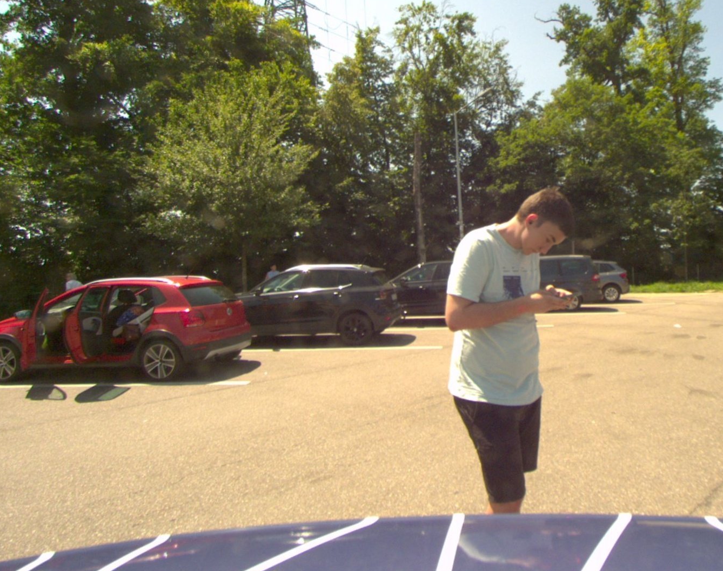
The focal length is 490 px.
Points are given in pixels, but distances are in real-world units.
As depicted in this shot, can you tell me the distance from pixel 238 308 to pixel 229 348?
3.56 ft

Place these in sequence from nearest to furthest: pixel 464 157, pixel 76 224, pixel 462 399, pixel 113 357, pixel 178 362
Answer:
1. pixel 462 399
2. pixel 178 362
3. pixel 113 357
4. pixel 76 224
5. pixel 464 157

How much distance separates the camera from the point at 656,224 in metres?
25.6

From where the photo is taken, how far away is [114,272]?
22695 mm

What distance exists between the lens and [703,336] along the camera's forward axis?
892 centimetres

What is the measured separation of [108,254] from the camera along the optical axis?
74.3ft

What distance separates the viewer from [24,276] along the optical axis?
71.1 feet

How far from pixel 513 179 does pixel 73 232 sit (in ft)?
64.2

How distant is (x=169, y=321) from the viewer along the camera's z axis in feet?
24.9

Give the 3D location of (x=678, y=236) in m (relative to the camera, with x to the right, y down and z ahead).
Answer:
(18.38, -2.78, 25.22)

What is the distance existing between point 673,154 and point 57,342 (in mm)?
29689

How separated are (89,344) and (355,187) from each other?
18563mm

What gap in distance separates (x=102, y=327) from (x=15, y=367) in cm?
136

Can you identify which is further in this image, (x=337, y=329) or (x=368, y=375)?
(x=337, y=329)

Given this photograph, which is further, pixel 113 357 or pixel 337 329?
pixel 337 329

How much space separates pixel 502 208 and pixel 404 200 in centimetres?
537

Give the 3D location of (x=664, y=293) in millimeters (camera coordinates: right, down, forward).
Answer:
(12611, 349, 18271)

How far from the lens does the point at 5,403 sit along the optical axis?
7.78m

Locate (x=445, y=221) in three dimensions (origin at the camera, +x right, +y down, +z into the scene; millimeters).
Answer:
(5085, -3721, 27932)

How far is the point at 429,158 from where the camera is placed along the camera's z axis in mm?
28571

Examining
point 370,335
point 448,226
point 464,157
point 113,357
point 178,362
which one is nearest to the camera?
point 178,362

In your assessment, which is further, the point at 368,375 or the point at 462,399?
the point at 368,375

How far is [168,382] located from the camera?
8.31m
